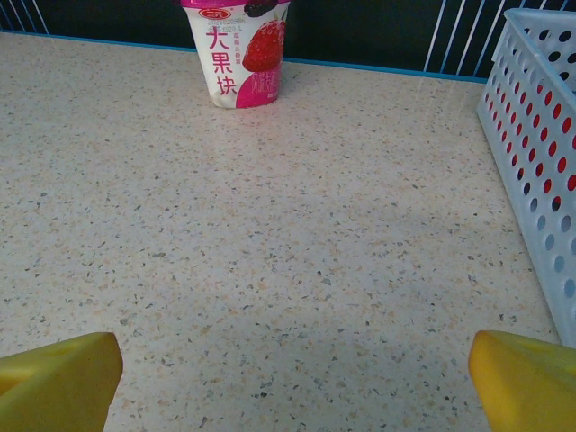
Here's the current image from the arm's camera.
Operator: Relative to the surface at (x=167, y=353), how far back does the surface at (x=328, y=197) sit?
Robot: ~7.7 centimeters.
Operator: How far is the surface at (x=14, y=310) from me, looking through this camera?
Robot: ~18.5 centimeters.
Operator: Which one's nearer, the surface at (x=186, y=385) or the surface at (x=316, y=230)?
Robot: The surface at (x=186, y=385).
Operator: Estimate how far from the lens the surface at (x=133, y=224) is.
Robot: ~22.8 centimeters.
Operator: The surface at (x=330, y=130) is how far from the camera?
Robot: ~30.5 centimeters.
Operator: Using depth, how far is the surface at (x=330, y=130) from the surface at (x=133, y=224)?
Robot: ~17.6 centimeters.
